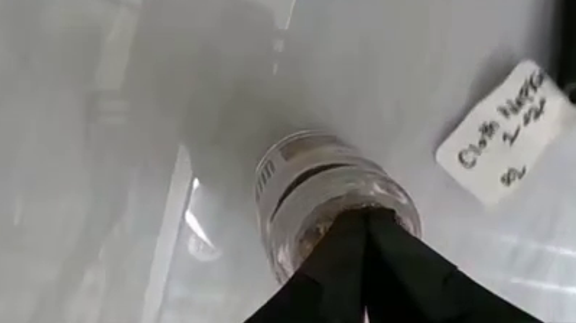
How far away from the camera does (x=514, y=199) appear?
178mm

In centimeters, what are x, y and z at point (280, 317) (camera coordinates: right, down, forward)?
(-0.1, 2.0, 6.2)

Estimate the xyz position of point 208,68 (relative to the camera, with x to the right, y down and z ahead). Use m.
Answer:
(-0.025, -0.029, 0.150)

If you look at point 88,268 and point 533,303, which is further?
point 533,303

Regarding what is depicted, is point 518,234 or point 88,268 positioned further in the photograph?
point 518,234

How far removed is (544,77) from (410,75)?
0.166ft

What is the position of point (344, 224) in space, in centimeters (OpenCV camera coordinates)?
(1.2, 1.3, 9.7)

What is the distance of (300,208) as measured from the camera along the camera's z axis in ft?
0.38

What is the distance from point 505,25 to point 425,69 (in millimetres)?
33

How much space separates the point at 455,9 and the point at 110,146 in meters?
0.12

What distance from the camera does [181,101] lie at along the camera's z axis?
0.497ft

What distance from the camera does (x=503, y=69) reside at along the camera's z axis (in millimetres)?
163

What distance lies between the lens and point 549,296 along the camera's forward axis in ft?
0.63

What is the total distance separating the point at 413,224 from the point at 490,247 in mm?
86

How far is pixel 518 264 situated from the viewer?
0.610ft

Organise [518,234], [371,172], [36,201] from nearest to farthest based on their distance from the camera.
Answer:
[371,172], [36,201], [518,234]

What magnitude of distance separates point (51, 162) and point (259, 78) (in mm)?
70

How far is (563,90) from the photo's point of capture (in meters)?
0.16

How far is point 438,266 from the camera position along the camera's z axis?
0.248ft

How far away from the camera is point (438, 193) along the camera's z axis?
17.2cm

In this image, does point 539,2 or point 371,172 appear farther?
point 539,2

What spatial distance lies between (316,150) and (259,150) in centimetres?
2.5

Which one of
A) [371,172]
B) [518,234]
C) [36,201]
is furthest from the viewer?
[518,234]
